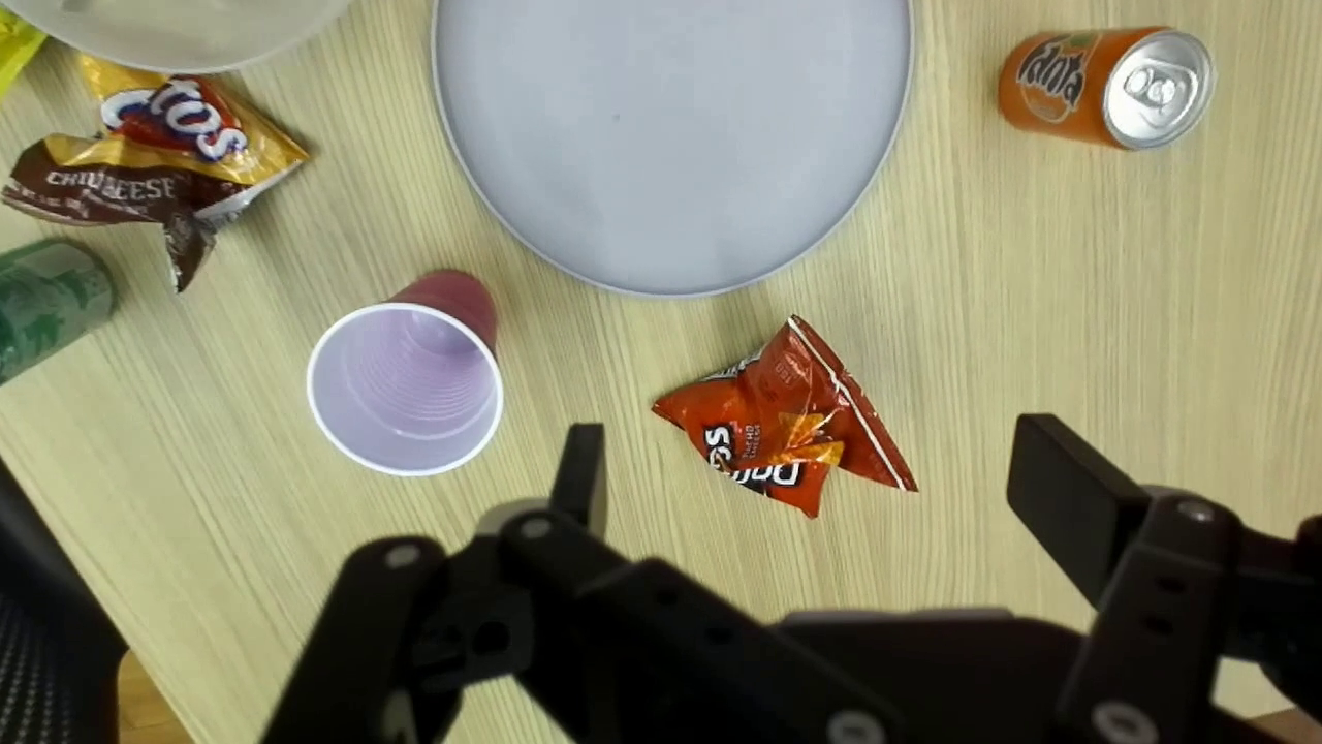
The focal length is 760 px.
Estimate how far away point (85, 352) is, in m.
0.465
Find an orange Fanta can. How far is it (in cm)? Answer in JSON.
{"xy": [1073, 88], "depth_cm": 37.6}
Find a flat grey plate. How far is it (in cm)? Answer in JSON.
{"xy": [672, 134], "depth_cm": 44.0}
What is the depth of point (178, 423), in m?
0.488
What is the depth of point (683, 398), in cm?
48.7
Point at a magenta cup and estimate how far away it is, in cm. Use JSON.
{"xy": [408, 388], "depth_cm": 42.2}
